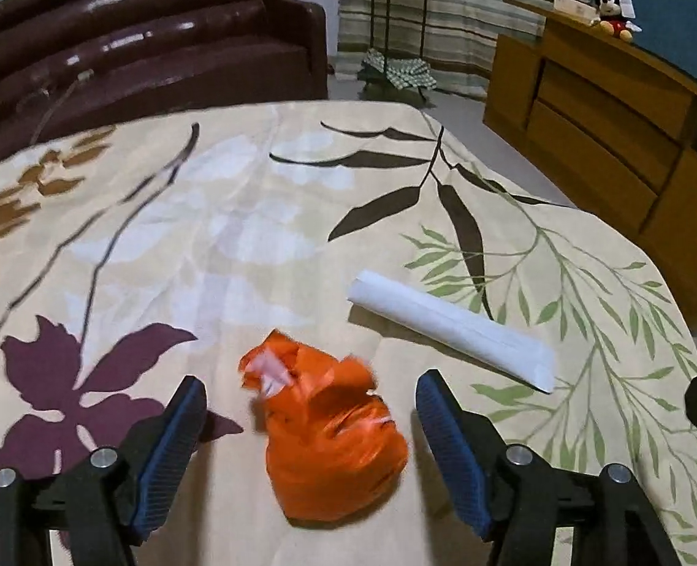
Give me the depth of the spot at pixel (x=380, y=388). (Unit: m) Tell me briefly. -> It's 0.137 meters away.
How far is the spot at pixel (x=459, y=183) from where the picture was taken? (Unit: m) Tell me briefly. -> That's 0.255 meters.
For this image, is the spot at pixel (x=405, y=275) less than 0.09 meters away from the camera? Write 1 for yes and 0 for no. -> 0
What distance is the spot at pixel (x=379, y=84) from the camera at? (Unit: m) Tell me briefly. -> About 1.704 meters.
Tell me the distance from the viewpoint to the spot at pixel (x=482, y=18). (Unit: m) Tell me briefly. -> 1.540 meters or so.
Checking: how far is the spot at pixel (x=583, y=381) from my camera right now? (Unit: m) Tell me briefly. -> Around 0.140 meters.
